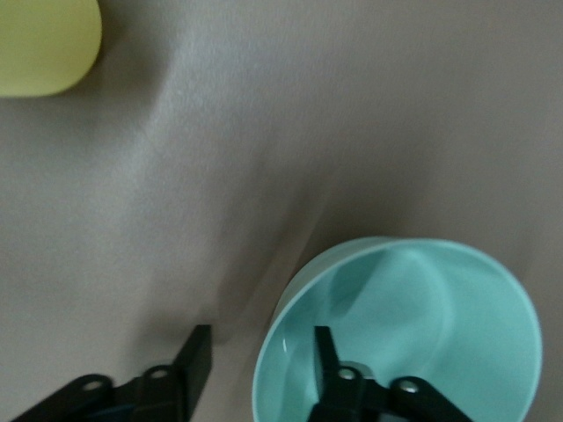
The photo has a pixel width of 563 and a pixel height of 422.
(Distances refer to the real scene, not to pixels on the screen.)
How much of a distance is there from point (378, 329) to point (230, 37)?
0.512 ft

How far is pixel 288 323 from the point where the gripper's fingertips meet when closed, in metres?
0.02

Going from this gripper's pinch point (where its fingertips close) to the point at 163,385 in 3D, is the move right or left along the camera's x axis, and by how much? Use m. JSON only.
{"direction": "left", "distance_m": 0.029}

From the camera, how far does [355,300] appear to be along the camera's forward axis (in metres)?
0.17

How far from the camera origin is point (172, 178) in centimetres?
14.9

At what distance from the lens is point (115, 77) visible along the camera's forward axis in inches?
5.41

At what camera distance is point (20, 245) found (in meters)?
0.15

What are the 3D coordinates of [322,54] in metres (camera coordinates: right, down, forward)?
(0.016, -0.069, 0.146)

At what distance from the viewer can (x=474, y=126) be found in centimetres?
16.1

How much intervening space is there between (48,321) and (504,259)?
0.744 ft

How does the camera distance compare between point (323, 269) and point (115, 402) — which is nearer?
point (115, 402)

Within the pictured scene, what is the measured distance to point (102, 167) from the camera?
144 millimetres

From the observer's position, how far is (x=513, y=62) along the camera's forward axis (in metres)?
0.16

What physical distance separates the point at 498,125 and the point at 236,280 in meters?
0.15

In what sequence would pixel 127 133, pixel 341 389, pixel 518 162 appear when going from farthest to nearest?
pixel 518 162 > pixel 127 133 > pixel 341 389

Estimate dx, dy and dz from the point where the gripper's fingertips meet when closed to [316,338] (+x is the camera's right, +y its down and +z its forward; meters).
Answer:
(0.024, -0.009, -0.017)

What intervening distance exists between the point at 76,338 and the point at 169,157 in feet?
0.32

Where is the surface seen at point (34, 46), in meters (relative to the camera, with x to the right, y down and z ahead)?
(-0.069, -0.047, 0.094)

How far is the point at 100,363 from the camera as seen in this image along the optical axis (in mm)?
163

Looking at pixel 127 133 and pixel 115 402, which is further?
pixel 127 133

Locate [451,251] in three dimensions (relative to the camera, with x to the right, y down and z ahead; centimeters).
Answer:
(7.7, 1.7, 15.7)

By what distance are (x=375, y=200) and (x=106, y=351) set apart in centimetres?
14.7

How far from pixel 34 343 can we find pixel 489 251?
22.7 cm

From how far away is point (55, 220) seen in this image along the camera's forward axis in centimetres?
14.7

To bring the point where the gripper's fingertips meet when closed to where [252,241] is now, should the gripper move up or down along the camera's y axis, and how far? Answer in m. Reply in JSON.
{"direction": "up", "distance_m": 0.050}

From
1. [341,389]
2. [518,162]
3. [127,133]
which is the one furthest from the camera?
[518,162]

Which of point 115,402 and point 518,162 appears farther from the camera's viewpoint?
point 518,162
